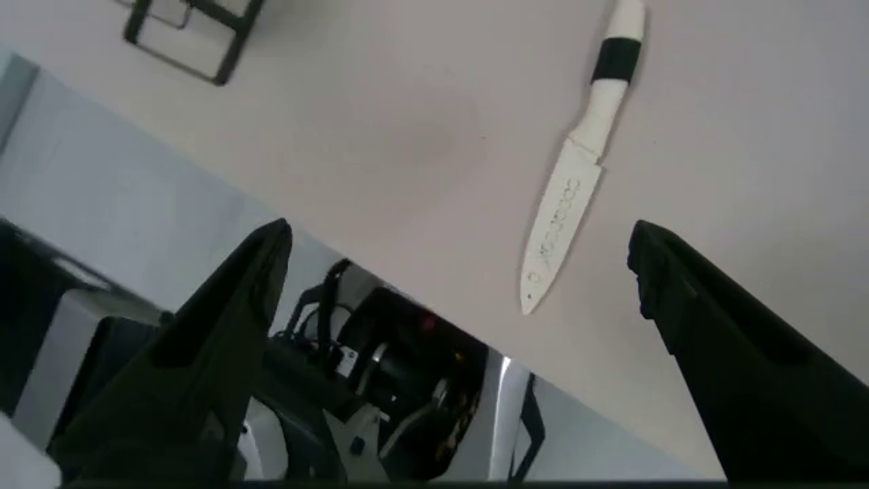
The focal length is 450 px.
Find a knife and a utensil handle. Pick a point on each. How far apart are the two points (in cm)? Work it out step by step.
Knife: pixel (575, 175), depth ≈ 26.2 cm
Utensil handle: pixel (622, 41), depth ≈ 25.1 cm
Offset in the image plane ≈ 7.9 cm
Depth offset = 26.2 - 25.1 = 1.1 cm
Straight-line distance = √(offset in the image plane² + depth offset²) = √(7.9² + 1.1²) = 8.0 cm
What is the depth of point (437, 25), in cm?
28.8
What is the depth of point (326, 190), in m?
0.315
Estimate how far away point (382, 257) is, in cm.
30.5
